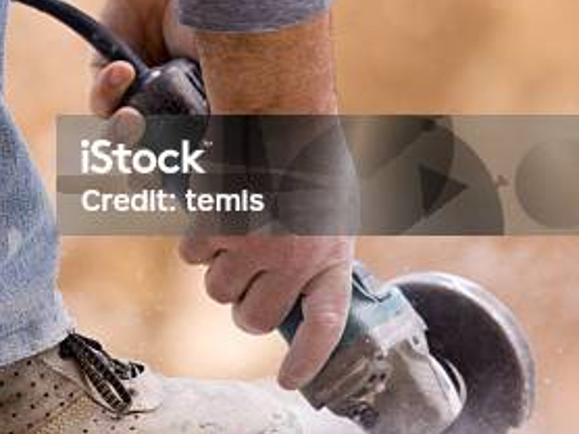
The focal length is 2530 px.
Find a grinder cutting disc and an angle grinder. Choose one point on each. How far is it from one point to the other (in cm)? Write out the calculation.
Grinder cutting disc: at (475, 357), depth ≈ 166.7 cm
Angle grinder: at (390, 328), depth ≈ 156.0 cm
Gap across the image ≈ 7.5 cm
Depth gap = 166.7 − 156.0 = 10.7 cm
Total distance = √(gap across the image² + depth gap²) = √(7.5² + 10.7²) = 13.1 cm
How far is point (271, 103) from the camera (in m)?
1.344
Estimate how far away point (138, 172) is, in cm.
150.1
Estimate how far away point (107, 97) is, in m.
1.556
